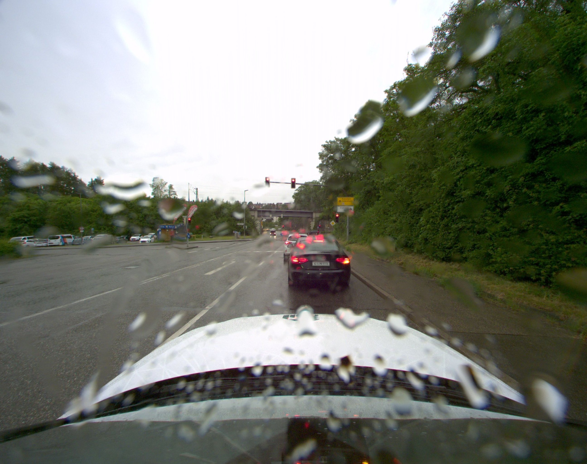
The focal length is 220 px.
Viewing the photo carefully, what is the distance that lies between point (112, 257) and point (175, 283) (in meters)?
12.7

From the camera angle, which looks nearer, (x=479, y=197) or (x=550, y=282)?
(x=550, y=282)

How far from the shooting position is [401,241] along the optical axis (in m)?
11.0

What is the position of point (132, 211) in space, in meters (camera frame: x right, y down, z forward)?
(-39.78, -4.59, 52.91)

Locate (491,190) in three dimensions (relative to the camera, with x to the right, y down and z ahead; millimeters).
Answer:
(5062, -1042, 5726)

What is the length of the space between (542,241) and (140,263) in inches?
608

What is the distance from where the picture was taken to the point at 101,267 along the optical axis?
10746 millimetres

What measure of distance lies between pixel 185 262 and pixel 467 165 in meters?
12.4

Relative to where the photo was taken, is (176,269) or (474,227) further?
(176,269)

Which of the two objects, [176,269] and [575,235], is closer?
[575,235]

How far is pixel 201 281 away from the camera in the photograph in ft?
22.8

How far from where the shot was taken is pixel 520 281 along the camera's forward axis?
5.15m

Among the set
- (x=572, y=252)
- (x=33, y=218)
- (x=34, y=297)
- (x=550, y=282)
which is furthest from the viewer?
(x=33, y=218)

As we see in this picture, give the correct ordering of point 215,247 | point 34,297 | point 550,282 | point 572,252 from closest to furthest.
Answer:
point 572,252
point 550,282
point 34,297
point 215,247

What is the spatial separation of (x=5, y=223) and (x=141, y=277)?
229 feet

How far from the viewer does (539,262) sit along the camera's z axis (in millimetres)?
4634

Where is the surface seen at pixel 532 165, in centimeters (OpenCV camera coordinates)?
(515, -142, 483)

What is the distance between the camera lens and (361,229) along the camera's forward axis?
19473mm

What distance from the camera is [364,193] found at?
67.4 ft

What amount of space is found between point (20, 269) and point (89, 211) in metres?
66.2

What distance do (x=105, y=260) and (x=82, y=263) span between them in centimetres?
103

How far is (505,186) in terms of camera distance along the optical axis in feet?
17.1

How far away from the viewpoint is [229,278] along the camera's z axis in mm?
7284
